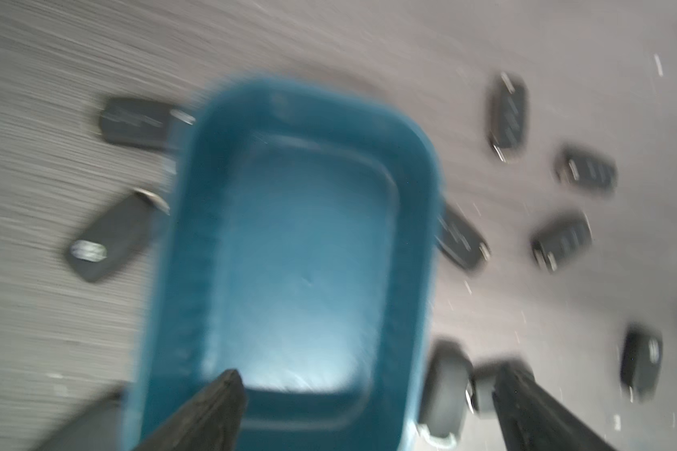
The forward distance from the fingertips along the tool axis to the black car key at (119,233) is 11 centimeters.
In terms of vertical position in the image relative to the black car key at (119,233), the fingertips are further down.
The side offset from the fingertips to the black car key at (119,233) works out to 18 centimeters left.
